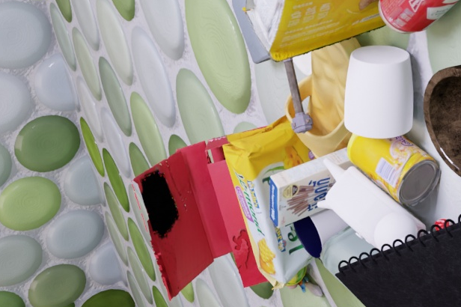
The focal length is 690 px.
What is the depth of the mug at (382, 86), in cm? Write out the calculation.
Edges: (378, 45), (378, 138)
Actual size: about 11.1 cm
Apparent size = 138 - 45 = 93 px
Distance from the camera = focal length * actual size / apparent size = 690 * 11.1 / 93 = 82.4 cm
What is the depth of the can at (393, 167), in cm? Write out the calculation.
Edges: (351, 136), (426, 197)
Actual size: about 11.9 cm
Apparent size = sqrt((426 - 351)^2 + (197 - 136)^2) = 97 px
Distance from the camera = focal length * actual size / apparent size = 690 * 11.9 / 97 = 84.6 cm
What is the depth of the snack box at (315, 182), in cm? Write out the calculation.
Edges: (269, 197), (353, 164)
Actual size: about 12.3 cm
Apparent size = sqrt((353 - 269)^2 + (197 - 164)^2) = 90 px
Distance from the camera = focal length * actual size / apparent size = 690 * 12.3 / 90 = 94.3 cm
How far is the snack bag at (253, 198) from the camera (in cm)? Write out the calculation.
Edges: (251, 130), (296, 283)
Actual size: about 24.3 cm
Apparent size = sqrt((296 - 251)^2 + (283 - 130)^2) = 159 px
Distance from the camera = focal length * actual size / apparent size = 690 * 24.3 / 159 = 105.5 cm
